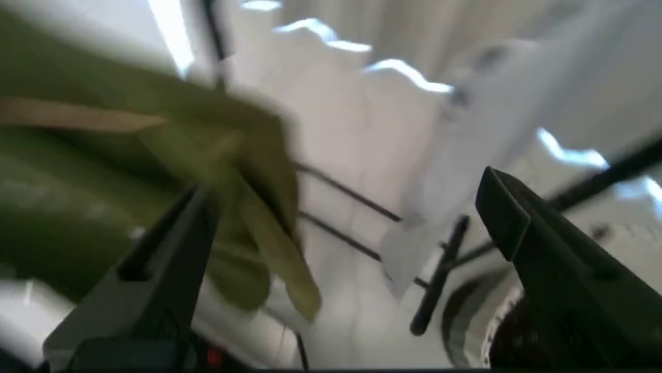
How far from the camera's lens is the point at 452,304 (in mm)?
974

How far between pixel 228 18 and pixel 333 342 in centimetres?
130.0

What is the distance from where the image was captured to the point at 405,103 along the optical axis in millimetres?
1283

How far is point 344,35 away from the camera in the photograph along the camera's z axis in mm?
1332

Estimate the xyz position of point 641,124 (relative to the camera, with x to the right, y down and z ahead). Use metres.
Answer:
(0.994, -0.193, 1.049)

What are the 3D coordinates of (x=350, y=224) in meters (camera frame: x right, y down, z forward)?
(0.064, 0.123, 1.073)

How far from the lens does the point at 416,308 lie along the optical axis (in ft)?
3.218

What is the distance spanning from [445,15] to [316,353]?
1.093m

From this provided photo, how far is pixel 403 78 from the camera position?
1.329 meters

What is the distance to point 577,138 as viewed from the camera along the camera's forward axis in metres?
1.223

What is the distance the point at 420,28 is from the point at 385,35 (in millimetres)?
133

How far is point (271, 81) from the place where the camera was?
1286 mm

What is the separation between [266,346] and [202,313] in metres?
0.150

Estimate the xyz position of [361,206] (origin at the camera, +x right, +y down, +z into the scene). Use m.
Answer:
(0.103, 0.068, 1.098)

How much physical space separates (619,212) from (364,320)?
3.412 feet

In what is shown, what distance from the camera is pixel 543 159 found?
1.271 m

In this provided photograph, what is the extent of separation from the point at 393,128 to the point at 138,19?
1131 mm

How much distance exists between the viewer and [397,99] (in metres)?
1.287

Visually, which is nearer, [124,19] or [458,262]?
[458,262]

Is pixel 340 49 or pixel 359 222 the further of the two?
pixel 340 49

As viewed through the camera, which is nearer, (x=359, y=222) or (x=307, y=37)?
(x=359, y=222)
